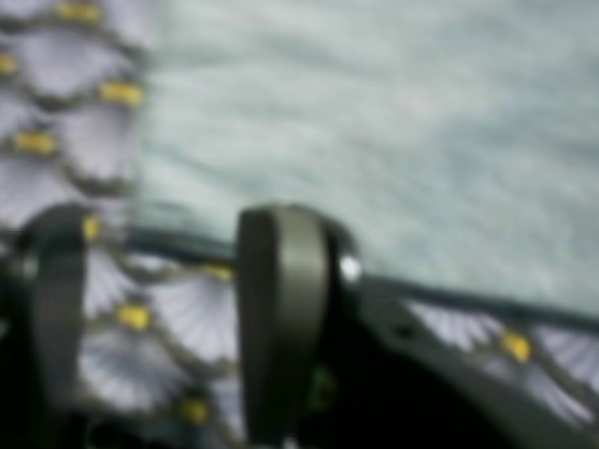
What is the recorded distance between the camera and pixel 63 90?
0.161 metres

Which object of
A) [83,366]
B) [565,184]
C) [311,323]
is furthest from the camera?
[565,184]

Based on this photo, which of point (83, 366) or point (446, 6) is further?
point (446, 6)

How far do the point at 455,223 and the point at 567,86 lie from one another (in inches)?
1.91

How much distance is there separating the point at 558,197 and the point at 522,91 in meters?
0.030

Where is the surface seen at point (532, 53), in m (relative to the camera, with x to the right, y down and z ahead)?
(0.061, -0.046, 0.181)

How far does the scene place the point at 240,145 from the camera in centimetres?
16.5

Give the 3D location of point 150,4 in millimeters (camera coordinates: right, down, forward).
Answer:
(-43, -63, 168)

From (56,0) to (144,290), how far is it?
0.089m

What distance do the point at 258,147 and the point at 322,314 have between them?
3.30 inches

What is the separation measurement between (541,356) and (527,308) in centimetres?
1.3

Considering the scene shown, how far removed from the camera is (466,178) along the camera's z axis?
6.75 inches

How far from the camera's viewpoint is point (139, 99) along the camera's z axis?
16.3 centimetres

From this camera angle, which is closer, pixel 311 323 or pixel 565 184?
pixel 311 323

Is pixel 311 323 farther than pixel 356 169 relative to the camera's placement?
No

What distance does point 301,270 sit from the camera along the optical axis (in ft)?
0.292

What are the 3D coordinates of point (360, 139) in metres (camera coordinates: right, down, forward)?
(0.015, -0.023, 0.169)

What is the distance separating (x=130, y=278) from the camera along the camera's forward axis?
154 millimetres

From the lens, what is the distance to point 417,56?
0.176 metres

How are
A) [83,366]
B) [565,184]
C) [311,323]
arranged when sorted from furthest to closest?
[565,184]
[83,366]
[311,323]

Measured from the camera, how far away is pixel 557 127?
0.584ft

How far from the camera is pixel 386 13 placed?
17.7 cm

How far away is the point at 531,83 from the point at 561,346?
7.1cm
